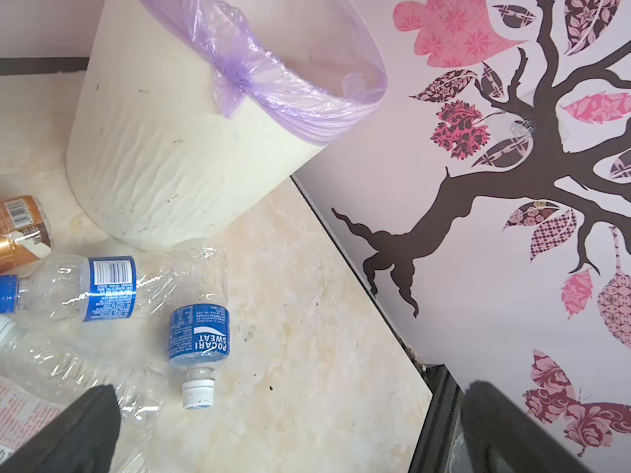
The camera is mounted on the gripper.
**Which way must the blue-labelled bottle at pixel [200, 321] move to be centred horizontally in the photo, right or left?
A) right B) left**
A) right

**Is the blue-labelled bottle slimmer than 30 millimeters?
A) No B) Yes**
A) No

